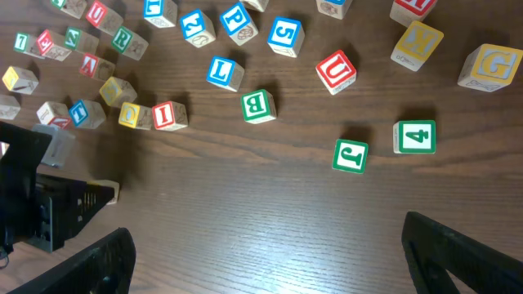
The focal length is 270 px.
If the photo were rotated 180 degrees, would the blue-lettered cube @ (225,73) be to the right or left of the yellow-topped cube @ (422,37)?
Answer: right
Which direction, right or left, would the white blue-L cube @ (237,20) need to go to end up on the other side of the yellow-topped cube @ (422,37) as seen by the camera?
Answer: right
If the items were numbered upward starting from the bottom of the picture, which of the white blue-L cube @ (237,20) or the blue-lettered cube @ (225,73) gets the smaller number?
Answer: the blue-lettered cube
